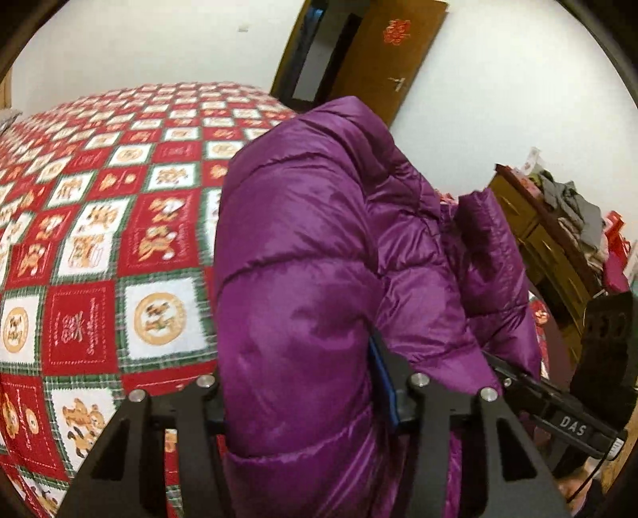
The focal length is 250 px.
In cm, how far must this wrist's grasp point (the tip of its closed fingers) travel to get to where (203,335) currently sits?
11.9

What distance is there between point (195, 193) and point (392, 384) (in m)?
0.344

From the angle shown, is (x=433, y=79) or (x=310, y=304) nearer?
(x=310, y=304)

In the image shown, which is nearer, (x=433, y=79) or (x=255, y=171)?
(x=255, y=171)

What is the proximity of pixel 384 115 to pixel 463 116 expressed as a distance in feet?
2.538

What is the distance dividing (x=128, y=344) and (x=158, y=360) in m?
0.033

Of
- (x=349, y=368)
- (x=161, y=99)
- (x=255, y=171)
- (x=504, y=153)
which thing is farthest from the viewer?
(x=504, y=153)

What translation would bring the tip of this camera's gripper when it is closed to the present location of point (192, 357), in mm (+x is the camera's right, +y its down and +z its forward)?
(-101, 37, 52)

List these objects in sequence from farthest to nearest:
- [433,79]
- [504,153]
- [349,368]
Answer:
[433,79] → [504,153] → [349,368]

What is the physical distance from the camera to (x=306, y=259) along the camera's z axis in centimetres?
9.4

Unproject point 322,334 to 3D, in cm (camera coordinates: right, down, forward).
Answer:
(0.4, 2.2, 8.3)

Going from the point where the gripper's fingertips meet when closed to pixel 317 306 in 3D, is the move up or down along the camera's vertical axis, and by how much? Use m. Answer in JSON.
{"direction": "up", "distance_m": 0.023}

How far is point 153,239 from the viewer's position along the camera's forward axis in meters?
0.240

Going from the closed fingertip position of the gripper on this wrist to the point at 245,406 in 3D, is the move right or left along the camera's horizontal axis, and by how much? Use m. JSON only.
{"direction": "left", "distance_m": 0.021}

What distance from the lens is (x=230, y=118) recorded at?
560 millimetres

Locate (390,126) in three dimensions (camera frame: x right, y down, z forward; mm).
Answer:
(729, -1363, 1925)

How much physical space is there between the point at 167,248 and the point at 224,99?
0.775 m

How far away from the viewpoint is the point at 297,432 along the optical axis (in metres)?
0.068

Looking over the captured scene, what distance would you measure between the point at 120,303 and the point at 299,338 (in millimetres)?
207

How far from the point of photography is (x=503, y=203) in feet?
2.859

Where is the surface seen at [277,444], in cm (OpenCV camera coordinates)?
(-1.1, 5.5, 6.4)

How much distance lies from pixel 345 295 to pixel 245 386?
0.049 metres

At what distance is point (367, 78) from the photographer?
183.6cm

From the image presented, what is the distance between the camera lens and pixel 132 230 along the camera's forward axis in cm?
23.6

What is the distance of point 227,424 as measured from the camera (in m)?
0.068

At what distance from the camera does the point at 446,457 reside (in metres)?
0.044

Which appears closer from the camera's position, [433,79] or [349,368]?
[349,368]
